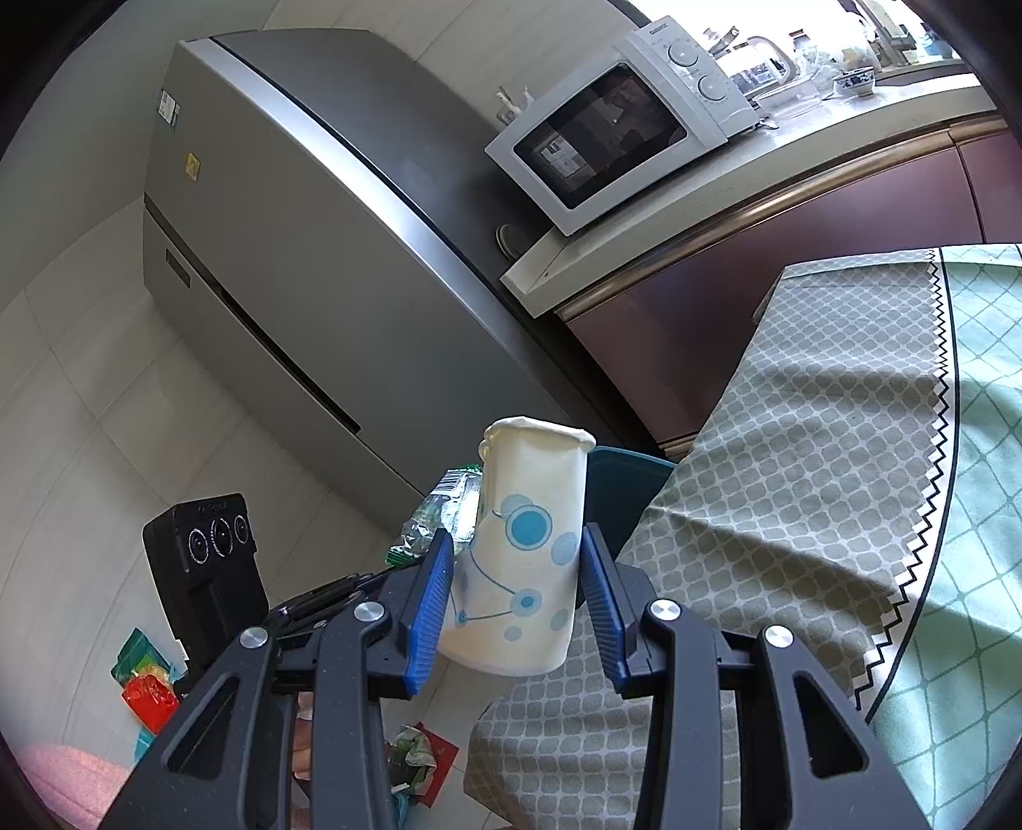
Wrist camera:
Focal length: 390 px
toward the patterned cloth located at (x=810, y=508), the camera-relative depth direction for the microwave located at (x=626, y=119): closer
Left/right direction to push the white paper cup to the patterned cloth located at (x=810, y=508): right.
the depth move for the microwave located at (x=626, y=119) to reach the white paper cup, relative to the camera, is closer
